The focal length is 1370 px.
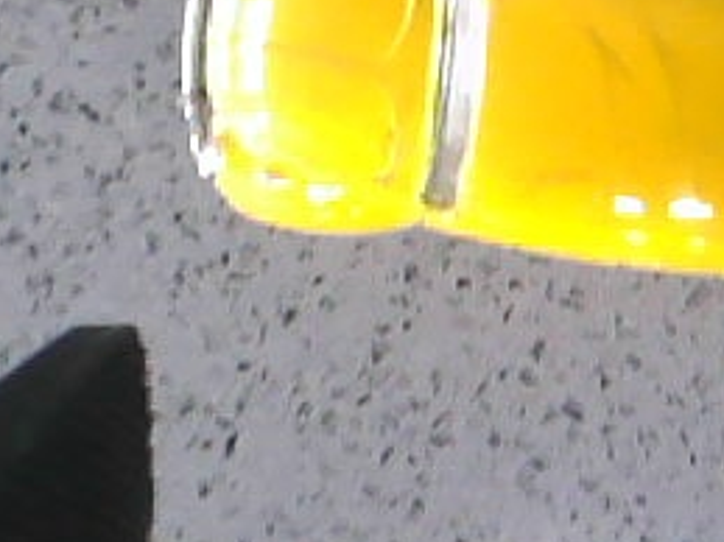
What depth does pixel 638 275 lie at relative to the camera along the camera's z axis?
198mm

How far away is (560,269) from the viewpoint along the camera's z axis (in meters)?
0.200

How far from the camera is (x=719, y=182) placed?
157mm

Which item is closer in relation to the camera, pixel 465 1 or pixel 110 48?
pixel 465 1

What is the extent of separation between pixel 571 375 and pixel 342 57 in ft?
0.202

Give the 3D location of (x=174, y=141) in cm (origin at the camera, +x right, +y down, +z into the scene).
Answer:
(-2.7, -1.9, 20.7)

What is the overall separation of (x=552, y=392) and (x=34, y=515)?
0.116 m

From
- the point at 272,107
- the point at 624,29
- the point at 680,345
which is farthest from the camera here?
the point at 680,345

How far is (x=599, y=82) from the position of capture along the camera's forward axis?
156 millimetres

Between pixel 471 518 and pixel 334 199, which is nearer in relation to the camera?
pixel 334 199

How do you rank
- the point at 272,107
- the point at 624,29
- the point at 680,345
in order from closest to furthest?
the point at 624,29 → the point at 272,107 → the point at 680,345

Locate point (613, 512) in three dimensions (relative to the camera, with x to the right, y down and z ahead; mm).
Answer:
(37, 36, 206)

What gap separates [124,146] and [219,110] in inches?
1.26

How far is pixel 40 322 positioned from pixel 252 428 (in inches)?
1.41

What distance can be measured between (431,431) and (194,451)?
36 mm

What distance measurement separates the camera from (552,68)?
15.8cm

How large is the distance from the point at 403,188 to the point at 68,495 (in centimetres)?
7.8

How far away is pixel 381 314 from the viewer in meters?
0.207

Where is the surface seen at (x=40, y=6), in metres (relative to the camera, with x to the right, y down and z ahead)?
(-0.047, -0.039, 0.207)

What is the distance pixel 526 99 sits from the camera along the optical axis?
6.28 inches

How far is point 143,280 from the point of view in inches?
8.39

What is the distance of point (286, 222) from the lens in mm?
185

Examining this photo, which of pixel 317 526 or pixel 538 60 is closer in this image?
pixel 538 60
